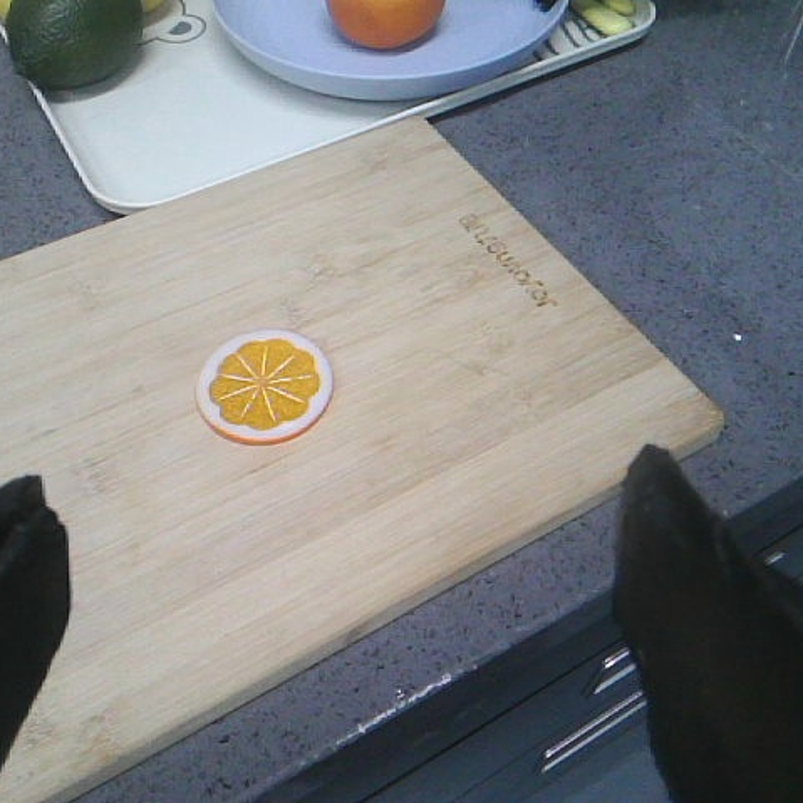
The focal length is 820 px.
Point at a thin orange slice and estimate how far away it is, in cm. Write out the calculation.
Position in the image: (265, 384)
Edge pixels: (198, 386), (332, 386)
Size in pixels = 332 - 198 = 134 px
Actual size: about 5.6 cm
Distance from the camera = focal length * actual size / size in pixels = 820 * 5.6 / 134 = 34.3 cm
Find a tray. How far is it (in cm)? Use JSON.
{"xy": [195, 116], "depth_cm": 48.9}
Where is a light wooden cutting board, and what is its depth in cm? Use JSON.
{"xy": [497, 404], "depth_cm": 34.2}
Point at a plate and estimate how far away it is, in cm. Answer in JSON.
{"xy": [485, 39], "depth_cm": 53.1}
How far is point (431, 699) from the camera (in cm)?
28.4
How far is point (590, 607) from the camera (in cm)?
30.4
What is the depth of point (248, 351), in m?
0.358
